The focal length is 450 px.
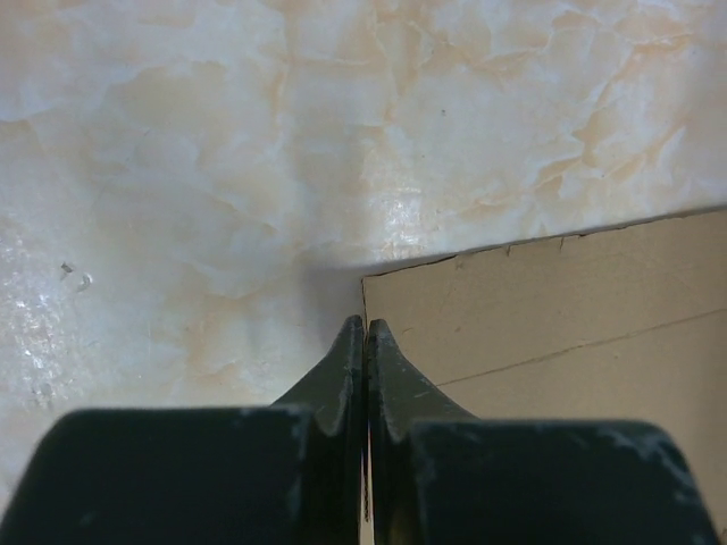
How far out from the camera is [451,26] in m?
0.152

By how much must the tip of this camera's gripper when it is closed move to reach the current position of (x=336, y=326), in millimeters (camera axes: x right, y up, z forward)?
(-14, -2, 25)

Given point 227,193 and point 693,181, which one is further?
point 693,181

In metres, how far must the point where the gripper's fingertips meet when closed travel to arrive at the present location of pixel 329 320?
0.029

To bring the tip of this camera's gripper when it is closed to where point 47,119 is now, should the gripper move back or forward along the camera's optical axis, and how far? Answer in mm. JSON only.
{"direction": "back", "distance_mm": 23}

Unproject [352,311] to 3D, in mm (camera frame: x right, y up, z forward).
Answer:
(-7, -15, 175)

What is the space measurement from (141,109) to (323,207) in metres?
0.064

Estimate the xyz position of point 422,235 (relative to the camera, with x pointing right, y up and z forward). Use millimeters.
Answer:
(21, 15, 173)

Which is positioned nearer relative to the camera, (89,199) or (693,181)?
(89,199)

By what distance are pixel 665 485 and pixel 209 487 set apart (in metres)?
0.032

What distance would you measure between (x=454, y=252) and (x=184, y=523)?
0.526 ft

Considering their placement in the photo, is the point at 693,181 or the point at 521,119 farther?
the point at 693,181

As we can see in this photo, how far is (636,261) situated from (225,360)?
0.190m

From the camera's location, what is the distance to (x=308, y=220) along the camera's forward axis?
0.519 feet

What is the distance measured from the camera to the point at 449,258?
0.594 feet

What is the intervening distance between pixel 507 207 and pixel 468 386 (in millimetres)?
83

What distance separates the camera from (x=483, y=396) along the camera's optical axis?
0.207 m

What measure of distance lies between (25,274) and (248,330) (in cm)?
7.1

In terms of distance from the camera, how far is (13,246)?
5.25 inches

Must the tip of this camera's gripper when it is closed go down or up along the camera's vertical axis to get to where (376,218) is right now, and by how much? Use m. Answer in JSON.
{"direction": "up", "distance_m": 0.040}

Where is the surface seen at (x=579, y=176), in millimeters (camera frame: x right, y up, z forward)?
(89, 41, 187)

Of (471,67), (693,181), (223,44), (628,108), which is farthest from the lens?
(693,181)

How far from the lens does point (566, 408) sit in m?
0.225

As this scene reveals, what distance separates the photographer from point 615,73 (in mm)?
177

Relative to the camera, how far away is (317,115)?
14.8cm

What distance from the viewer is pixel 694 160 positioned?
0.669 ft

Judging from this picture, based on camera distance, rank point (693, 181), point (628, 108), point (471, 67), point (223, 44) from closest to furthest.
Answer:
point (223, 44) → point (471, 67) → point (628, 108) → point (693, 181)
